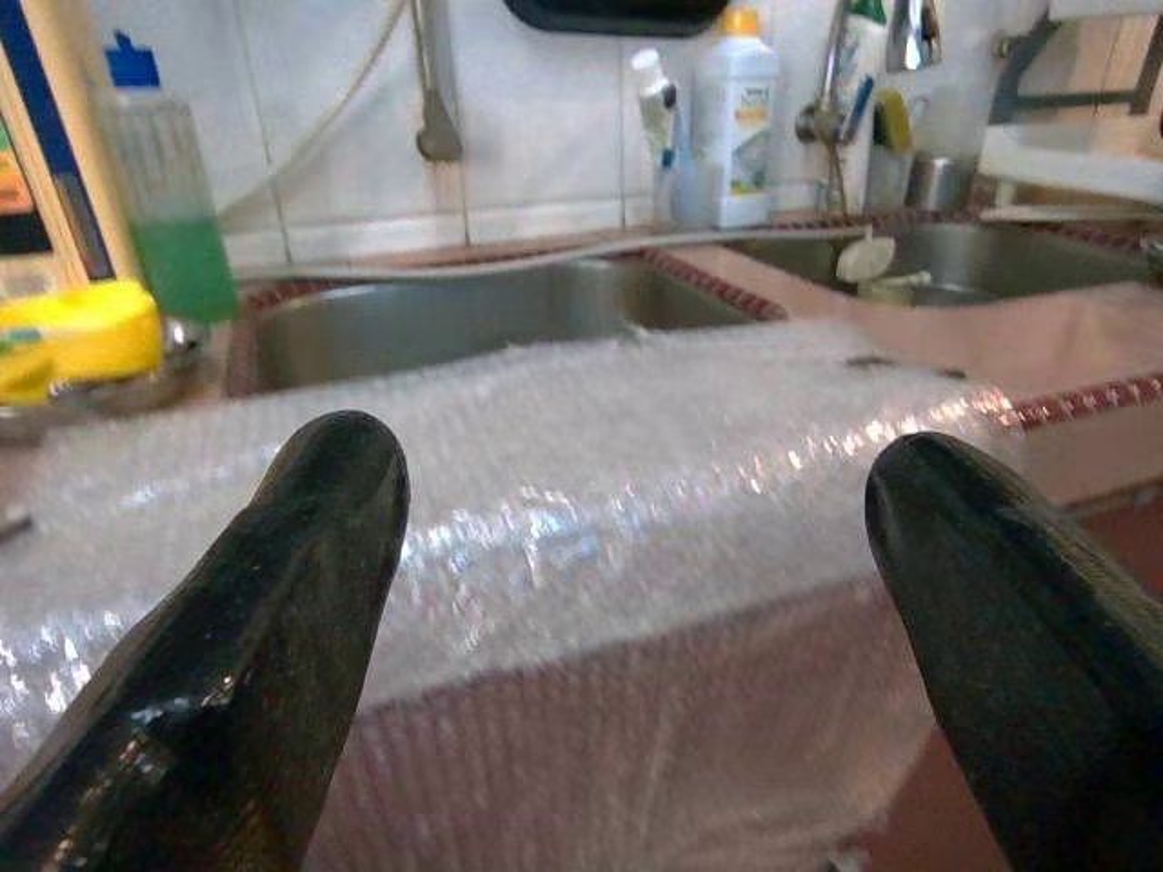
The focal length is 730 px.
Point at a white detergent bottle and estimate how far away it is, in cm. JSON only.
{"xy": [736, 73], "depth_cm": 79.1}
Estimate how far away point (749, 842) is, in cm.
43.5
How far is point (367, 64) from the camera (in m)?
0.679
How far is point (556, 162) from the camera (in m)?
0.840
